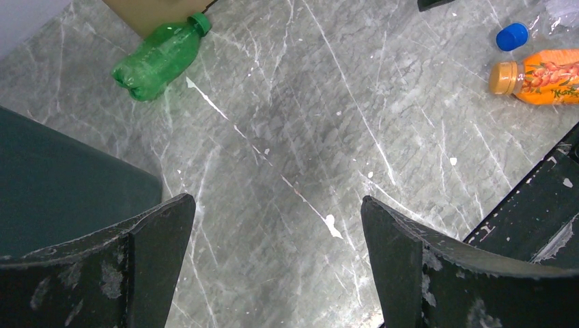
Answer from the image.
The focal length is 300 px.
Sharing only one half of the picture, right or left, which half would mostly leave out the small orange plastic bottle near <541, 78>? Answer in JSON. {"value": "left"}
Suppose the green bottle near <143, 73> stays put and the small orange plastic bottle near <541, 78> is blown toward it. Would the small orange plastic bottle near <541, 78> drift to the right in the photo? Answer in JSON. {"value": "no"}
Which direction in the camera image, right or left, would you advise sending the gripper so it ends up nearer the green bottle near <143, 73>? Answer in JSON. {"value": "left"}
